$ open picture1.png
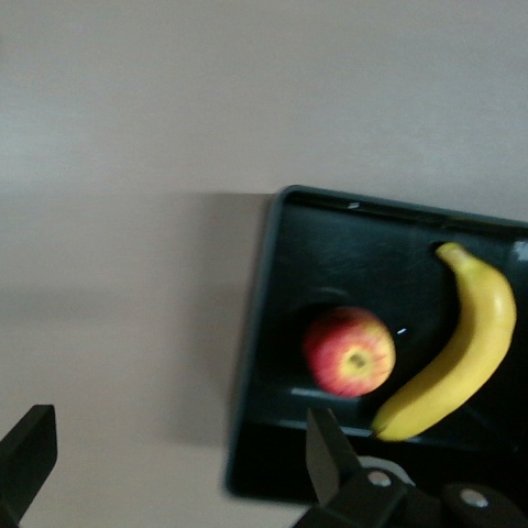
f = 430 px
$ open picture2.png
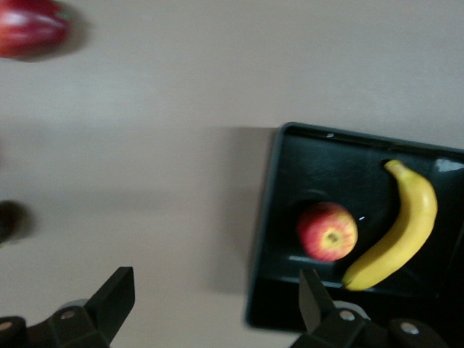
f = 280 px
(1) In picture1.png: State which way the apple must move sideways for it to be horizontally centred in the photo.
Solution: left
